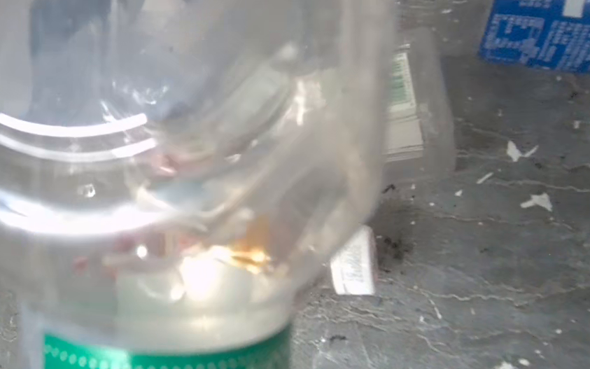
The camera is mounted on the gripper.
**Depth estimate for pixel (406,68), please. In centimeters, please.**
22.9 centimeters

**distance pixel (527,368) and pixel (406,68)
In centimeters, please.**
13.2 centimeters

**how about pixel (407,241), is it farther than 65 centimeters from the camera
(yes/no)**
No

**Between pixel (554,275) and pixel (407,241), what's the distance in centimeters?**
5.8 centimeters

